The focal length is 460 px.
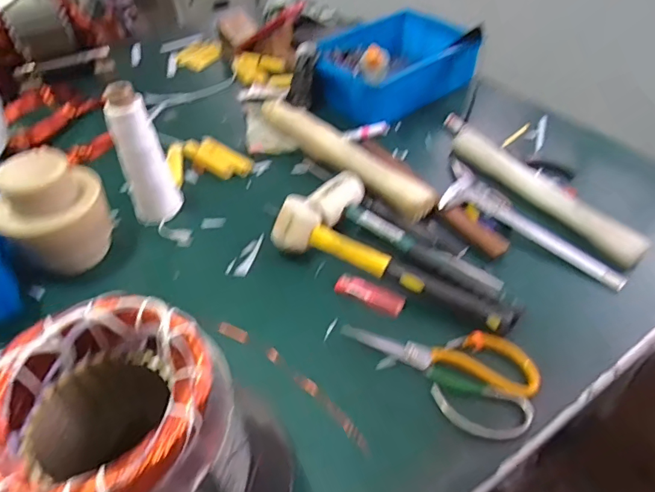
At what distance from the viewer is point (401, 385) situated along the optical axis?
444 mm

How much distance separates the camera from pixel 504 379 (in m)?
0.432

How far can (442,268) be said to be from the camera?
20.32 inches

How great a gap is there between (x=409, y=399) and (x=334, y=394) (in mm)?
73

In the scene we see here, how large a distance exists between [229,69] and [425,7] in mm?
1083

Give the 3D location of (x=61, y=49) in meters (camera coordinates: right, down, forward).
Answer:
(-0.527, -0.388, 0.904)

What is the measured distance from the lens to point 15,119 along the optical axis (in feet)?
2.654

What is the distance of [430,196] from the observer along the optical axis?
22.99 inches

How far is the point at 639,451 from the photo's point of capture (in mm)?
941

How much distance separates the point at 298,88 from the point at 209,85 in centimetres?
23.7

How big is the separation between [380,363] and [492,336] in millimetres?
117

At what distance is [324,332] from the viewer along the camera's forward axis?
0.485 metres

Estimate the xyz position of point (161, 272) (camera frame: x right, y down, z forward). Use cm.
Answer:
(-19.9, 3.1, 54.9)

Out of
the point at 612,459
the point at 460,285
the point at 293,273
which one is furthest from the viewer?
the point at 612,459

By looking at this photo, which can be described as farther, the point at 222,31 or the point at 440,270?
the point at 222,31

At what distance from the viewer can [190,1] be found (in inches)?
89.41

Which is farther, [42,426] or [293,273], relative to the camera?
[293,273]

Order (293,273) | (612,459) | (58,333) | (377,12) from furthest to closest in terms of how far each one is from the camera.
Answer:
1. (377,12)
2. (612,459)
3. (293,273)
4. (58,333)

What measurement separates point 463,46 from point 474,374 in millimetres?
592

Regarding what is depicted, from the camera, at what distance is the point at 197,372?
10.35 inches

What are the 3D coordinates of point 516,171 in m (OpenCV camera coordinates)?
(0.266, -0.105, 0.644)

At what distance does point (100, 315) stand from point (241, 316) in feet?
0.724

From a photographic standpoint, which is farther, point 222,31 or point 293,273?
point 222,31
